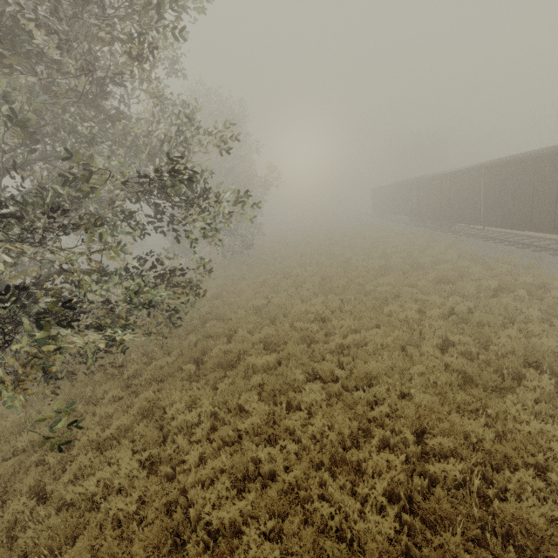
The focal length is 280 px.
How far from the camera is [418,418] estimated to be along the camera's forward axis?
5855 millimetres

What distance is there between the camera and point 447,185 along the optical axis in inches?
835

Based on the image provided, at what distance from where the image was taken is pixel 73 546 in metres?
4.59

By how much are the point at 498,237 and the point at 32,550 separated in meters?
23.4

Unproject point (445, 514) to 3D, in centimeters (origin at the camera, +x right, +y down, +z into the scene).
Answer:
(234, 331, 391)

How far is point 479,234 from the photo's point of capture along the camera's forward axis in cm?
1980

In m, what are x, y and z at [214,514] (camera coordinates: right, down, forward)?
(-1.01, 3.67, 4.34)

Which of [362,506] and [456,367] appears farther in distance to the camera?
[456,367]

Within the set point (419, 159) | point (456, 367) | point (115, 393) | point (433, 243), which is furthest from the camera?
point (419, 159)

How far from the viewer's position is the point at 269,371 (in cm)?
841

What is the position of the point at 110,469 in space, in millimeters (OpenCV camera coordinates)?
(-3264, 3686, 5398)

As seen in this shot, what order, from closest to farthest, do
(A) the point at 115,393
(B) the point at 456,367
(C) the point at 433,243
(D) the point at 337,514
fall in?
(D) the point at 337,514
(B) the point at 456,367
(A) the point at 115,393
(C) the point at 433,243

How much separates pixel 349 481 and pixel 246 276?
1682 cm

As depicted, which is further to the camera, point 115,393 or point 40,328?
point 115,393

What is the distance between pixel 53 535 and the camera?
14.9 feet

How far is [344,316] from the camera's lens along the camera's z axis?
10938 millimetres

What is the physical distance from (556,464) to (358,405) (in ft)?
10.4

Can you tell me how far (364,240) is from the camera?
2802cm

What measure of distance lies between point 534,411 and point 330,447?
392cm

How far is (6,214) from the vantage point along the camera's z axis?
4844 mm

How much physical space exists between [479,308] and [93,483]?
1204 cm

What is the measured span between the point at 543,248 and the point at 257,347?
15.6m

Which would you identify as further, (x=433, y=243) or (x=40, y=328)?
(x=433, y=243)
